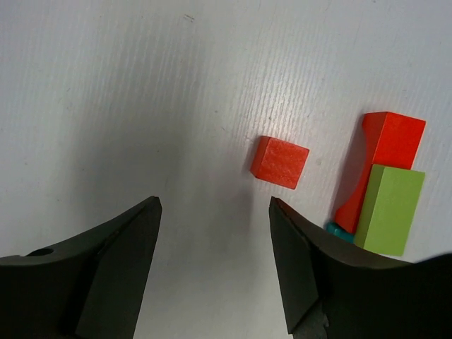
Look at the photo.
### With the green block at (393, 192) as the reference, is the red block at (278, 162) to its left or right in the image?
Left.

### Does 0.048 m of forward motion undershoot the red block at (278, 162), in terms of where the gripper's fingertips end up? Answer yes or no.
No.

